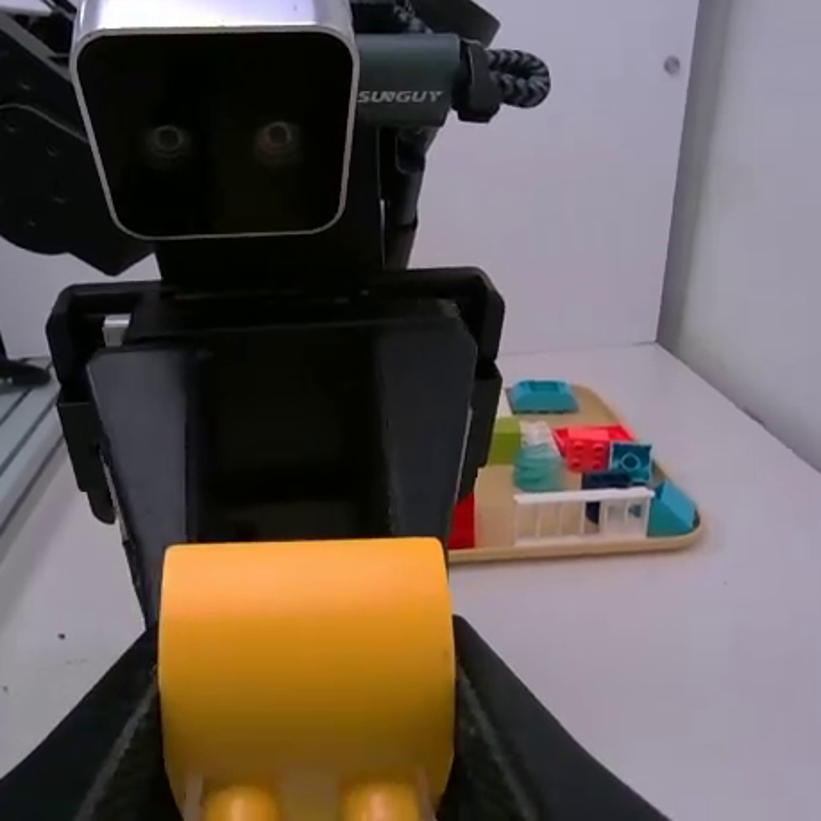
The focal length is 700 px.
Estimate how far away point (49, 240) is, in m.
0.225
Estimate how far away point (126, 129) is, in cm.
10.8
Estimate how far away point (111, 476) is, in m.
0.120
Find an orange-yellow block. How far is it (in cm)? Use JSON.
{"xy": [306, 650], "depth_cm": 7.6}
